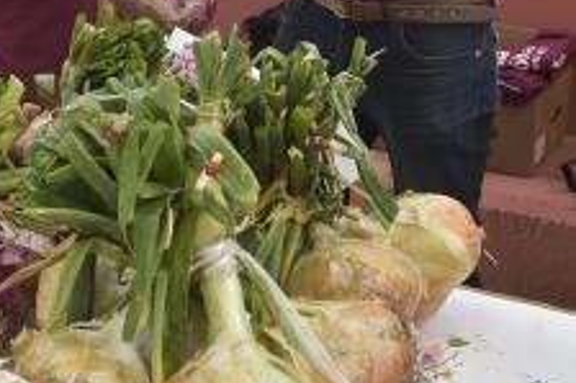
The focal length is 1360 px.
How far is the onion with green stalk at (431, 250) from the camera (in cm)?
163.1
